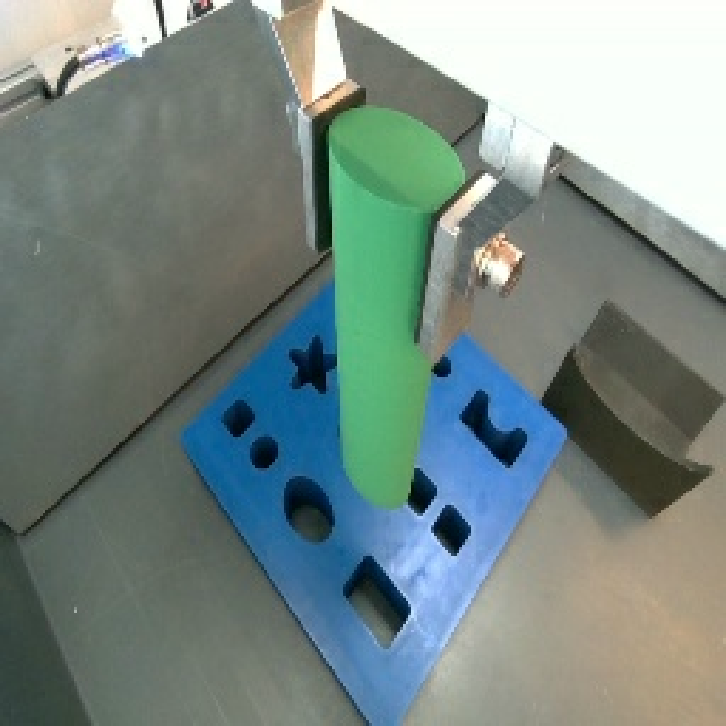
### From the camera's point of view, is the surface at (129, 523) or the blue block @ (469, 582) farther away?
the surface at (129, 523)

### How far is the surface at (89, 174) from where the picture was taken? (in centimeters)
It's about 37.0cm away.

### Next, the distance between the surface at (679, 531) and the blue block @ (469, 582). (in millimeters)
About 209mm.

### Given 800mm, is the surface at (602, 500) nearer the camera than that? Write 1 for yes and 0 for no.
1

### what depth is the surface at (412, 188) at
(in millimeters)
121mm from the camera.

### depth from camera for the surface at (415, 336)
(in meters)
0.147m.

